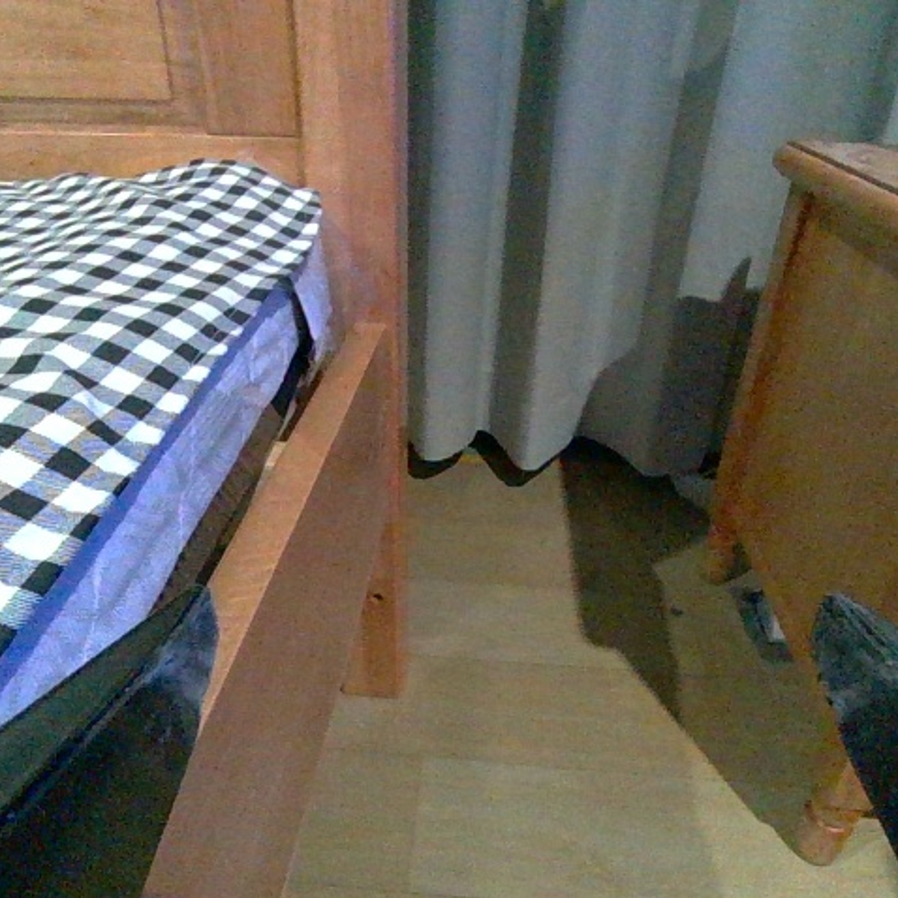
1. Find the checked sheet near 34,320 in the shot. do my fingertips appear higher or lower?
lower
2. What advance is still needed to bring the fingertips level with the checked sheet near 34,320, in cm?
19
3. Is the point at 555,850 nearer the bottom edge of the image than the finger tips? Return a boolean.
true
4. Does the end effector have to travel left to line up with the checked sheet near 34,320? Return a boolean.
true
